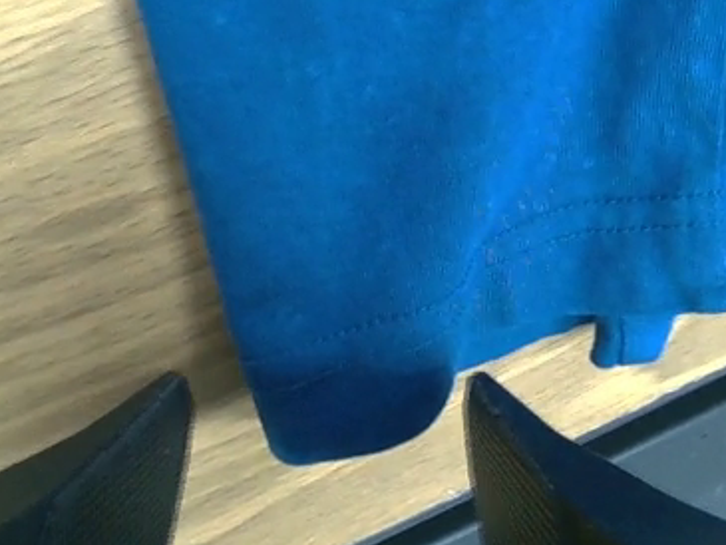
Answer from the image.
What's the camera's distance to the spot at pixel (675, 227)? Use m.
Estimated at 0.160 m.
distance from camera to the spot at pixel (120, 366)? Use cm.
Around 14.2 cm.
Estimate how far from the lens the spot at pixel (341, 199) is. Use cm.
Approximately 14.0 cm.
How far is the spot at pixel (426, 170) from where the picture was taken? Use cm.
Roughly 14.3 cm from the viewpoint.
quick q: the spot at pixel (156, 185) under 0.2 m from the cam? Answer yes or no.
yes
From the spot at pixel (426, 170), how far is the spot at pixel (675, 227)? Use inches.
I get 2.2 in.
